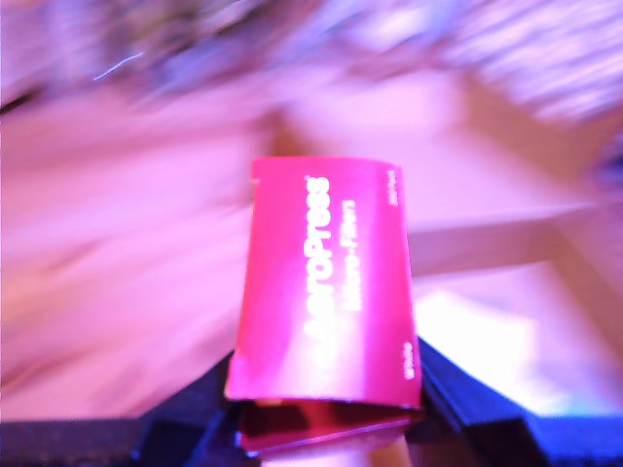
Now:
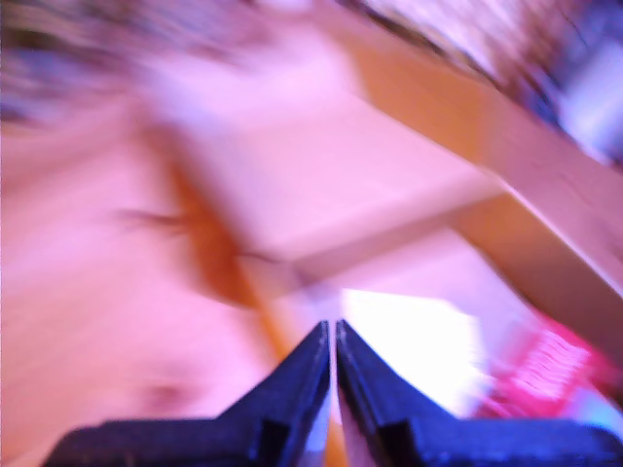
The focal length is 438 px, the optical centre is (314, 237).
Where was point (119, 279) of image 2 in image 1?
[209, 245]
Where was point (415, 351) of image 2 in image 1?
[466, 361]
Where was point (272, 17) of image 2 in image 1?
[366, 66]
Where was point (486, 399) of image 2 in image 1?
hidden
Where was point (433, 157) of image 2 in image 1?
[507, 192]
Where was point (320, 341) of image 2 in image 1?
on the gripper
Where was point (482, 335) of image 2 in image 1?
[533, 361]
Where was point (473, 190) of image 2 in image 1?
[541, 227]
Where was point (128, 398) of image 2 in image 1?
[204, 341]
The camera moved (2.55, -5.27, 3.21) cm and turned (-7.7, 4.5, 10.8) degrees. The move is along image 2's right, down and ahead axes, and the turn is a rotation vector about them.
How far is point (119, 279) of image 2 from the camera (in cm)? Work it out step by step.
Match in image 1: (209, 245)
Lens distortion: small
With the camera's turn undone = (209, 245) rotated by (7.7, -4.5, -10.8) degrees = (169, 209)
Disparity in y = 209 − 279 = -70 px
Pixels from centre = 209 − 237 = -28 px
Depth = (focal length × move down − pixels from centre × move ahead) ÷ disparity = (438 × (-5.27) − (-28) × 3.21) ÷ (-70) = (-2308.26 − (-89.88)) ÷ (-70) = -2218.38 ÷ (-70) = 31.7 cm
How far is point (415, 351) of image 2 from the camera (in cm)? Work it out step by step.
Match in image 1: (466, 361)
Lens distortion: small
With the camera's turn undone = (466, 361) rotated by (7.7, -4.5, -10.8) degrees = (439, 272)
Disparity in y = 272 − 351 = -79 px
Pixels from centre = 272 − 237 = 35 px
Depth = (focal length × move down − pixels from centre × move ahead) ÷ disparity = (438 × (-5.27) − 35 × 3.21) ÷ (-79) = (-2308.26 − 112.35) ÷ (-79) = -2420.61 ÷ (-79) = 30.6 cm
